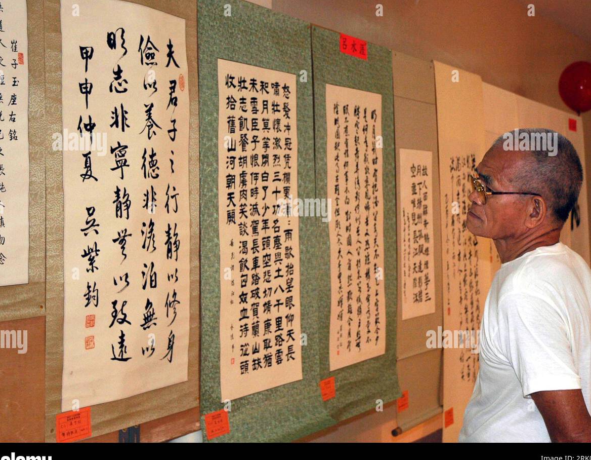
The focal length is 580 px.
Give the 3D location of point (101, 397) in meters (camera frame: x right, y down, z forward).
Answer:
(-0.44, 0.38, 1.34)

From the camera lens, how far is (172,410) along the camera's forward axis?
58.6 inches

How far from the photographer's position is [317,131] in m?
1.95

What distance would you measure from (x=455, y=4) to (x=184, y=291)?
2.28 metres

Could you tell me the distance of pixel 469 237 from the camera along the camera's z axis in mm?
2755

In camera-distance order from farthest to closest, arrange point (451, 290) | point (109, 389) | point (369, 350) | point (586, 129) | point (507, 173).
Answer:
point (586, 129) → point (451, 290) → point (369, 350) → point (109, 389) → point (507, 173)

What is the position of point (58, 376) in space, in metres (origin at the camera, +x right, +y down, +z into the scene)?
(-0.51, 0.32, 1.27)

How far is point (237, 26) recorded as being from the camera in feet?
5.46

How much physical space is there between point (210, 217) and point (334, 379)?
75 centimetres

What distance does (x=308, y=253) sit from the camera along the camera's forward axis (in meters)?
1.88

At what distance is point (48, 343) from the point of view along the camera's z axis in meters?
1.26

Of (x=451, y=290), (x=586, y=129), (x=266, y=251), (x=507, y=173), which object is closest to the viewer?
(x=507, y=173)

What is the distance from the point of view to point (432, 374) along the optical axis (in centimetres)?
253

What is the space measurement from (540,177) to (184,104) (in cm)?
90

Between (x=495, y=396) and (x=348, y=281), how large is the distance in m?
0.99

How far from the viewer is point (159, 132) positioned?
4.80 feet

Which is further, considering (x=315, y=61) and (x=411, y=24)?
(x=411, y=24)

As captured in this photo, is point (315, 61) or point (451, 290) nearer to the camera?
point (315, 61)

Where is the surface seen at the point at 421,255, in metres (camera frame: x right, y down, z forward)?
(0.53, 0.11, 2.44)

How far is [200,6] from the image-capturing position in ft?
5.16

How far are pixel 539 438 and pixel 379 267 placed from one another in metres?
1.21

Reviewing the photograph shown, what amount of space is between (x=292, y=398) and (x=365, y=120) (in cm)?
102

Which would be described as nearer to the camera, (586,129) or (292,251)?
(292,251)
